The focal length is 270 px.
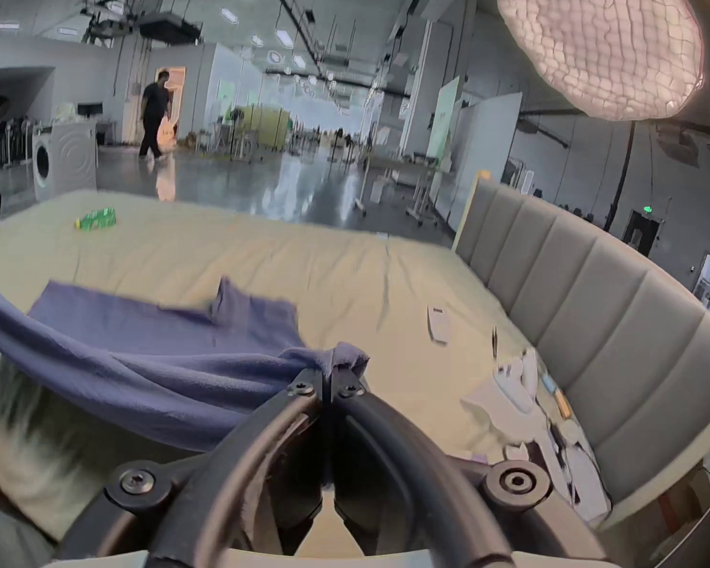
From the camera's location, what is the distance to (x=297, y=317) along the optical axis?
540mm

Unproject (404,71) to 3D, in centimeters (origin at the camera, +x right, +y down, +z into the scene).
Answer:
(141.4, -539.9, 547.4)

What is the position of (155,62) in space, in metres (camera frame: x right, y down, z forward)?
(-5.164, -5.733, 4.085)

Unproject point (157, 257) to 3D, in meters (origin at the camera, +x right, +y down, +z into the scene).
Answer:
(-0.525, -0.060, 0.593)

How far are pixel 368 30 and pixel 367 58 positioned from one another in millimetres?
841

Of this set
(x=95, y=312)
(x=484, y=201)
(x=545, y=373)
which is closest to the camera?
(x=95, y=312)

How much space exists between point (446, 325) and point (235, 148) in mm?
6013

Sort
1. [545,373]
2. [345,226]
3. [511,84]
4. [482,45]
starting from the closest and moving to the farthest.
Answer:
1. [545,373]
2. [345,226]
3. [482,45]
4. [511,84]

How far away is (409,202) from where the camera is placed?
14.291ft

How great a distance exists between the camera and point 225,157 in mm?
4886

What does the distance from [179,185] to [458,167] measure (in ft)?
12.466

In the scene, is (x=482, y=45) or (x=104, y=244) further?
(x=482, y=45)

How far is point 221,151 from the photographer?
203.27 inches

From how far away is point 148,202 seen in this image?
89.6 centimetres

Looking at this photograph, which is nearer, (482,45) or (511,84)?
(482,45)

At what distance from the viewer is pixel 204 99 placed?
16.037 ft

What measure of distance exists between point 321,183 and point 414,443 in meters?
4.501

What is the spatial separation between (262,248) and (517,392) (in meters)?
0.767

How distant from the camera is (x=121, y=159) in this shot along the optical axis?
3.617 metres

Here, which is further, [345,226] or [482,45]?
[482,45]

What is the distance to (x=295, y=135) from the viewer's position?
596.9 cm

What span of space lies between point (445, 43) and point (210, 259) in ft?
21.380

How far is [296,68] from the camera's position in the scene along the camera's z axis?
18.222 feet
